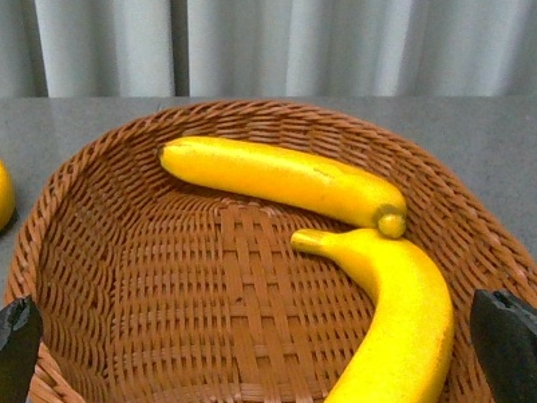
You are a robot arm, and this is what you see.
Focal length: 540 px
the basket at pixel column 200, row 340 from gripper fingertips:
19.9 cm
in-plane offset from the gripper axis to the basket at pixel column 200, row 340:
left: 0.6 cm / down: 14.7 cm
